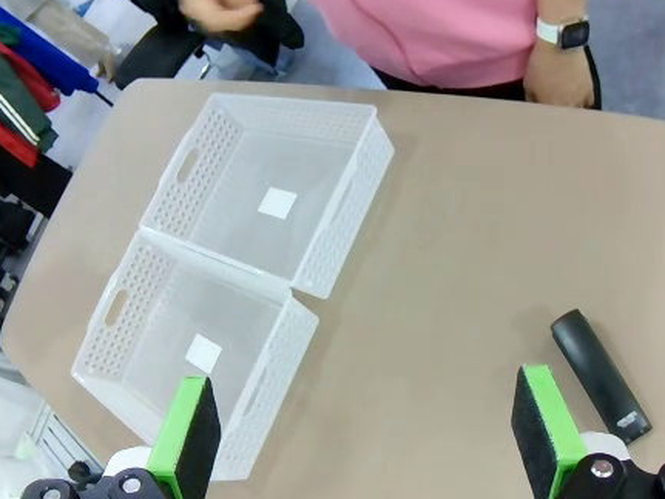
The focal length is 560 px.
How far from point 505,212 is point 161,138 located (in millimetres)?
618

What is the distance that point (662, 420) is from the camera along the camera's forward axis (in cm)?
38.5

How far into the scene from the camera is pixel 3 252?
122.11 inches

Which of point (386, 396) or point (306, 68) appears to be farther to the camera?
point (306, 68)

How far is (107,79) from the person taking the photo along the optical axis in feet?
9.613

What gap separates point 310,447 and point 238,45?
6.360ft

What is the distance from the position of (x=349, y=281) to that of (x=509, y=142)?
0.227 metres

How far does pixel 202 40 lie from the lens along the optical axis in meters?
2.117

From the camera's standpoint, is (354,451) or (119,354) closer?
(354,451)

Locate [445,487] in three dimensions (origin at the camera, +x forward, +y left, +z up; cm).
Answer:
(46.0, -9.8, -21.1)

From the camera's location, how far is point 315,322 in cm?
59.2

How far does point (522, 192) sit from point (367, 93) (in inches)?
10.38

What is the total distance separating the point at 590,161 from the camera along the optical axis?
50.8 cm

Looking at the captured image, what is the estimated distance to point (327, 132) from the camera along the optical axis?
674mm

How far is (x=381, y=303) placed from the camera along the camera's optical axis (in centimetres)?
56.9

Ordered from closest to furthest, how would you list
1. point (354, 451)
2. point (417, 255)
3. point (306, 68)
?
point (354, 451), point (417, 255), point (306, 68)

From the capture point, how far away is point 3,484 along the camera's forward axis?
2.710 feet

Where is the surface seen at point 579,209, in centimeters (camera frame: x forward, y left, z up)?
(49.6, -23.4, 3.7)

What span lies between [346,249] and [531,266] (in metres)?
0.203

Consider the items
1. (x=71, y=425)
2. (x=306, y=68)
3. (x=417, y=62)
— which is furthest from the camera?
(x=306, y=68)

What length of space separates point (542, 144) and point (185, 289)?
0.477 metres

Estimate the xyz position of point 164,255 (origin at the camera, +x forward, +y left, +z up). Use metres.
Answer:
(0.741, 0.229, -0.010)
